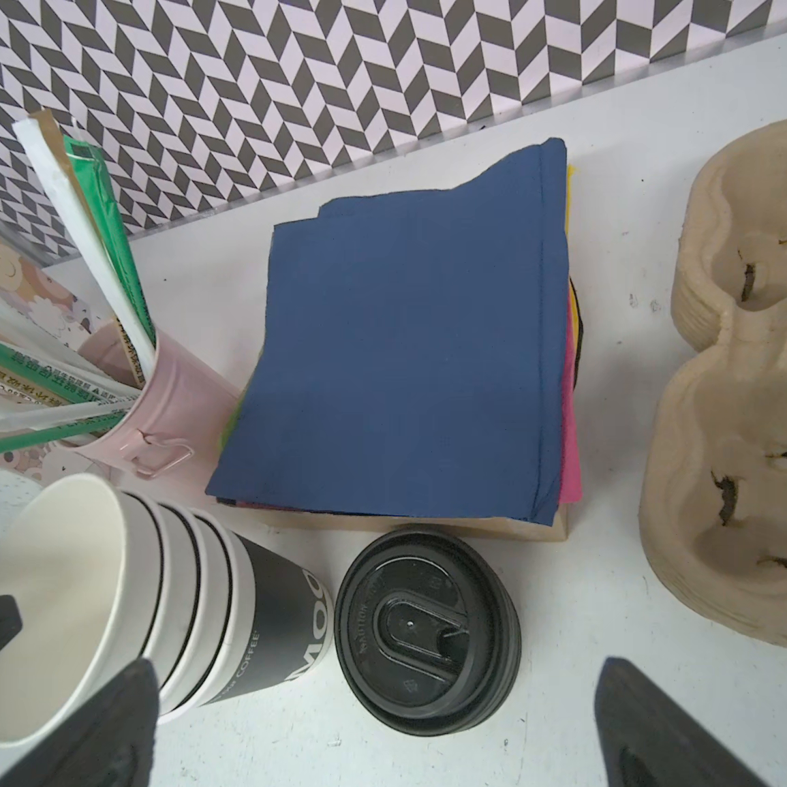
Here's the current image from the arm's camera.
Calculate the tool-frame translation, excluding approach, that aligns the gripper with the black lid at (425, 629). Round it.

Move 3 cm right and 9 cm down.

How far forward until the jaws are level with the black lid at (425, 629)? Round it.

9 cm along the approach axis.

